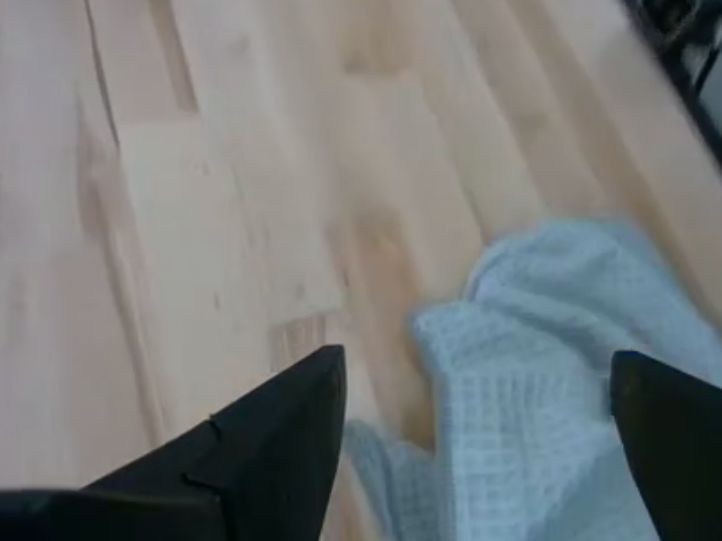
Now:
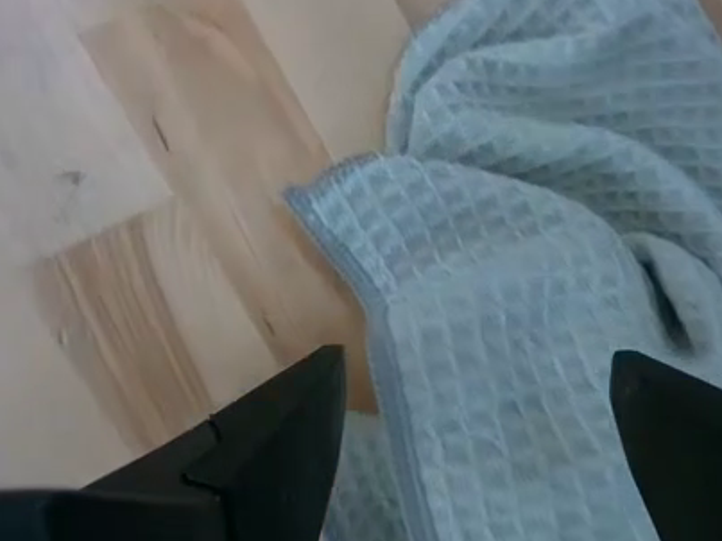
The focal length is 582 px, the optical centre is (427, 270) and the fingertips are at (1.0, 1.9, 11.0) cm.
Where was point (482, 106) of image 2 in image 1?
[518, 285]
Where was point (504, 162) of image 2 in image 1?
[525, 314]
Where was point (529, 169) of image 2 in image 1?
[539, 321]
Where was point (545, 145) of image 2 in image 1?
[550, 310]
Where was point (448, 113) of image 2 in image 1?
[498, 286]
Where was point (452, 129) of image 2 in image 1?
[499, 295]
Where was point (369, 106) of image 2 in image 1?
[456, 279]
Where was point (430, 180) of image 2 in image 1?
[482, 315]
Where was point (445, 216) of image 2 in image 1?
[488, 336]
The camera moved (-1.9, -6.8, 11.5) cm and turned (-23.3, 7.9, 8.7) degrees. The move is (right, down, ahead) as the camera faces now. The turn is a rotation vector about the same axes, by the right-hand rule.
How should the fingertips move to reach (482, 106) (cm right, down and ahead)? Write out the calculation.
In image 1: (518, 285)
Lens distortion: small
Corrected for the turn = (518, 285) rotated by (23.3, -7.9, -8.7) degrees = (422, 30)
Parallax in y = 30 − 106 = -76 px
Pixels from centre = 30 − 270 = -240 px
Depth = (focal length × move down − pixels from centre × move ahead) / parallax = (582 × (-6.8) − (-240) × 11.5) / (-76) = (-3957.6 − (-2760)) / (-76) = -1197.6 / (-76) = 15.8 cm
Right of the camera = (x − centre x) × depth / focal length = (482 − 427) × 15.8 / 582 = 1.5 cm
Down from the camera = (y − centre y) × depth / focal length = (106 − 270) × 15.8 / 582 = -4.5 cm
Offset = (right, down, depth) − fingertips = (1.5, -4.5, 15.8) − (1.0, 1.9, 11.0) = (0.5, -6.4, 4.8) cm
Between the fingers? no
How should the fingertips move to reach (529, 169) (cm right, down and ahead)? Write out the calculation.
In image 1: (539, 321)
Lens distortion: small
Corrected for the turn = (539, 321) rotated by (23.3, -7.9, -8.7) degrees = (448, 67)
Parallax in y = 67 − 169 = -102 px
Pixels from centre = 67 − 270 = -203 px
Depth = (focal length × move down − pixels from centre × move ahead) / parallax = (582 × (-6.8) − (-203) × 11.5) / (-102) = (-3957.6 − (-2334.5)) / (-102) = -1623.1 / (-102) = 15.9 cm
Right of the camera = (x − centre x) × depth / focal length = (529 − 427) × 15.9 / 582 = 2.8 cm
Down from the camera = (y − centre y) × depth / focal length = (169 − 270) × 15.9 / 582 = -2.8 cm
Offset = (right, down, depth) − fingertips = (2.8, -2.8, 15.9) − (1.0, 1.9, 11.0) = (1.8, -4.7, 4.9) cm
Between the fingers? no
